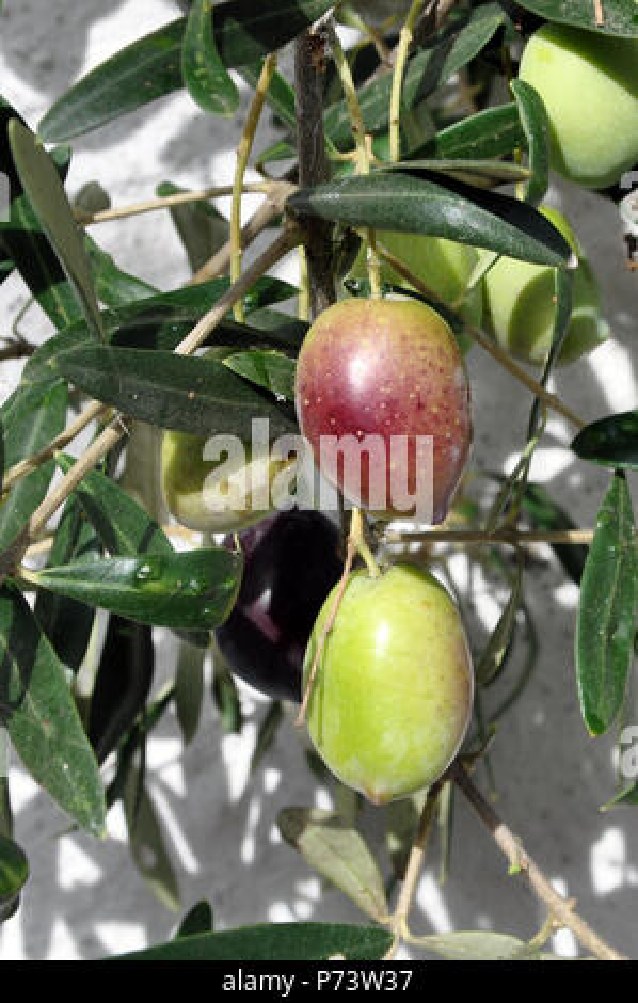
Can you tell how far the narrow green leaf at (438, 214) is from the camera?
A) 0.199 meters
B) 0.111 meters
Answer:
A) 0.199 meters
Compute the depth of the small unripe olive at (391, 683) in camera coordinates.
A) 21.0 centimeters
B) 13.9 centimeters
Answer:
A) 21.0 centimeters
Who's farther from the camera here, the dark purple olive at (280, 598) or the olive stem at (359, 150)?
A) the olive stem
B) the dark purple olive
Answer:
B) the dark purple olive
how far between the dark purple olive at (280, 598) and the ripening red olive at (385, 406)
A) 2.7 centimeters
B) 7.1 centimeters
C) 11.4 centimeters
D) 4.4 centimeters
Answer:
B) 7.1 centimeters
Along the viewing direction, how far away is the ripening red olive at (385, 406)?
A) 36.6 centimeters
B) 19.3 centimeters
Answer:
B) 19.3 centimeters
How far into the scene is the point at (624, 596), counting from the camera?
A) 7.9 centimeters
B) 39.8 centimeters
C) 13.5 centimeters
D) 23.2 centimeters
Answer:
D) 23.2 centimeters
